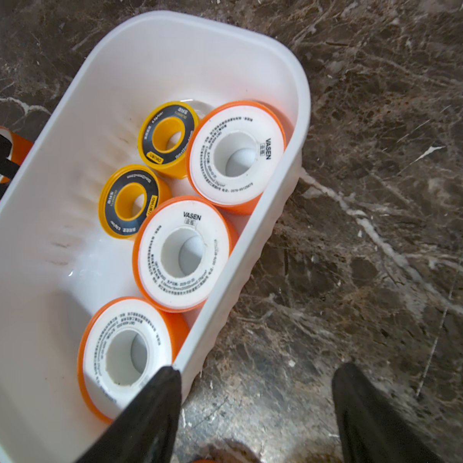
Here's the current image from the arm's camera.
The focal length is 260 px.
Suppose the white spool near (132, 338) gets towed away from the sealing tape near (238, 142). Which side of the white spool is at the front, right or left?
left
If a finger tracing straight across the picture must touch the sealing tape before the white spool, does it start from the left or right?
right
